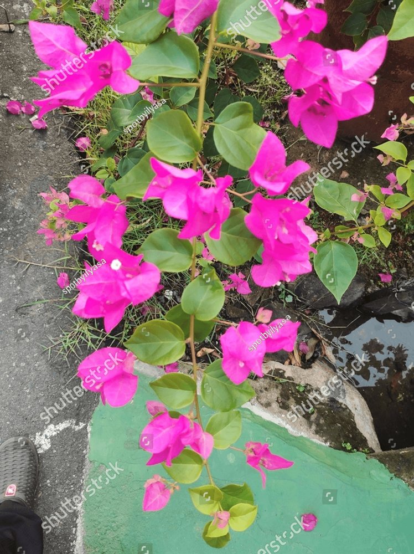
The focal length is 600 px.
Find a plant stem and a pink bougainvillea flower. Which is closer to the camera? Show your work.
Plant stem: pixel (247, 50), depth ~ 44.6 cm
Pink bougainvillea flower: pixel (81, 67), depth ~ 39.0 cm
Depths: 39.0 < 44.6
Closer: pink bougainvillea flower
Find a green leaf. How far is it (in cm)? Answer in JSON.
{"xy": [167, 59], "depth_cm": 42.3}
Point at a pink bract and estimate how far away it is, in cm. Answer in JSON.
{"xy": [109, 375], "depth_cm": 48.9}
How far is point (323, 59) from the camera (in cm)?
37.9
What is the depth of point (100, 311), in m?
0.42
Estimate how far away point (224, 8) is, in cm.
41.5
